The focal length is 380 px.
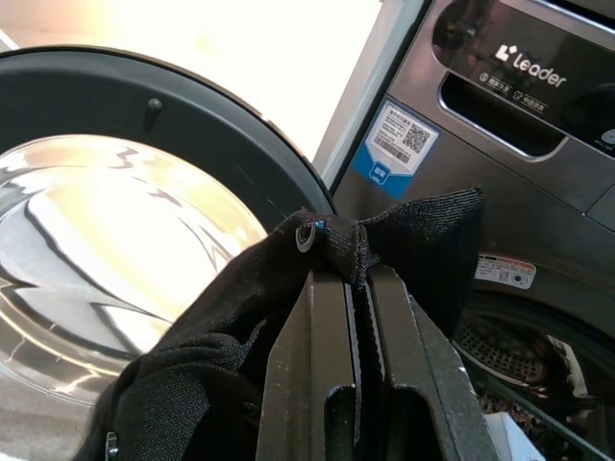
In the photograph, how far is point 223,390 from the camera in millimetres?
103

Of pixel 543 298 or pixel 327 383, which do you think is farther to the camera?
pixel 543 298

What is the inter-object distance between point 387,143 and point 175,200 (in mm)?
196

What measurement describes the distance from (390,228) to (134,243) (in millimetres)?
282

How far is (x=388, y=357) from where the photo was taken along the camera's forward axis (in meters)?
0.073

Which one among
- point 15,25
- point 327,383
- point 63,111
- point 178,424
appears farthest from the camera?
point 15,25

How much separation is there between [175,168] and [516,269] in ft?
0.985

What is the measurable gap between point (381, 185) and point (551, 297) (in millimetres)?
176

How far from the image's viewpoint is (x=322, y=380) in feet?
0.223

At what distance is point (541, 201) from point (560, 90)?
0.267 ft

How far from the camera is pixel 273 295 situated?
0.114 m

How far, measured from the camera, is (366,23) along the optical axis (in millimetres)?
308

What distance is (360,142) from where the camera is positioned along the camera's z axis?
14.30 inches

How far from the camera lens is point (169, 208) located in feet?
1.029

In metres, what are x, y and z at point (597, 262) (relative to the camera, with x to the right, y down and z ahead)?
(0.224, 0.021, 0.285)

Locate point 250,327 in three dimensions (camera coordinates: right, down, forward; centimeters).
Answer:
(-1.7, 2.8, 11.6)

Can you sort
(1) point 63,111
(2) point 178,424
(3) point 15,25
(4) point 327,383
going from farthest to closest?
(3) point 15,25, (1) point 63,111, (2) point 178,424, (4) point 327,383

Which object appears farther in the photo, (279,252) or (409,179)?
(409,179)

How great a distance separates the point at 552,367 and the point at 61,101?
479 millimetres

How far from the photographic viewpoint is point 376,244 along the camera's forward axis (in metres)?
0.106

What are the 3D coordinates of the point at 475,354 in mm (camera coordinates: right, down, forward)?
(180, 127, 399)

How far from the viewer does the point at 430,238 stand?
10.6cm
